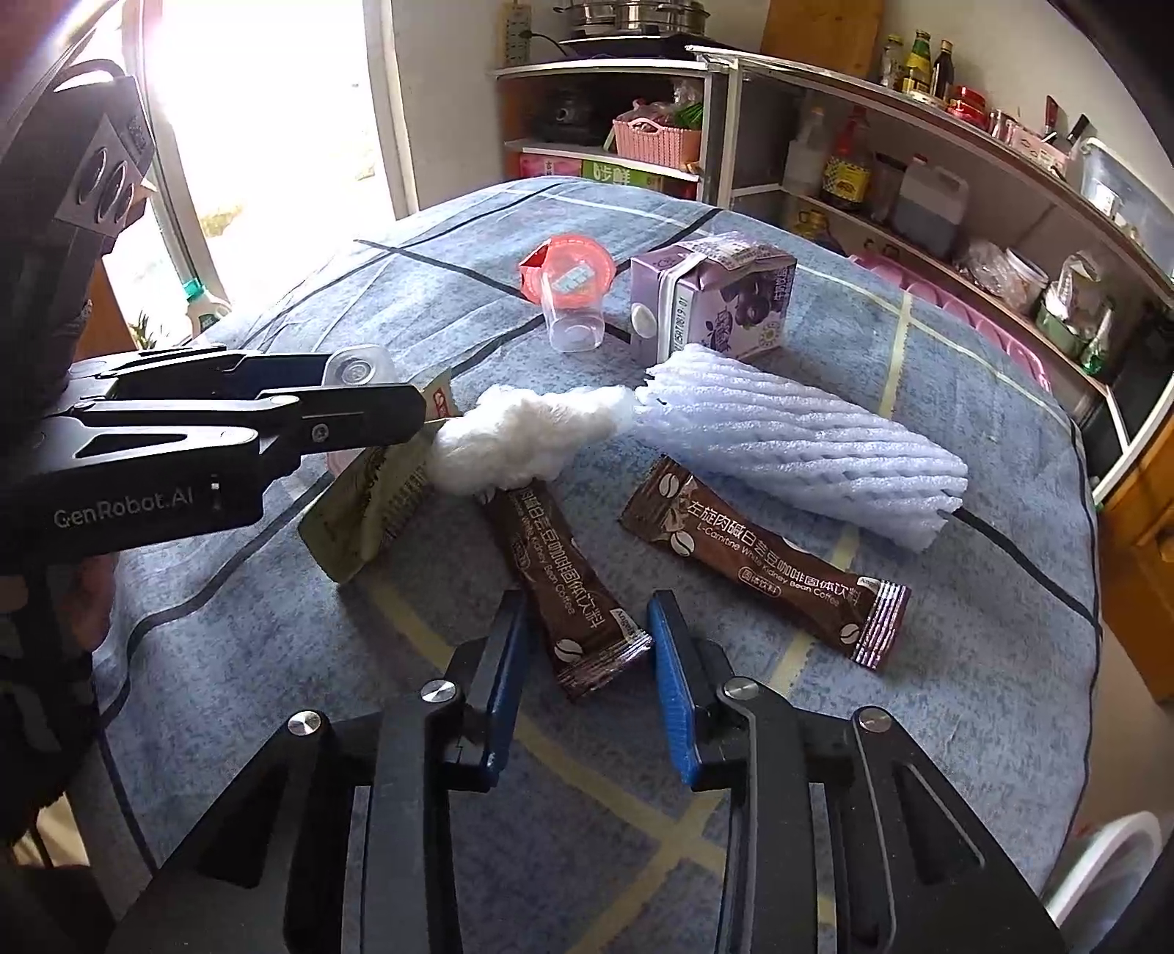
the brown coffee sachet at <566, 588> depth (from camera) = 12.3 cm.
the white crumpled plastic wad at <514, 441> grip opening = 2.8 cm.
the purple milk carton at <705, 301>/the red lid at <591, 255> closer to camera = The purple milk carton.
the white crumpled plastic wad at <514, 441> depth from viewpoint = 12.9 cm.
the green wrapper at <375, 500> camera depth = 13.1 cm.
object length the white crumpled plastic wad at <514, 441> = 6.4 cm.
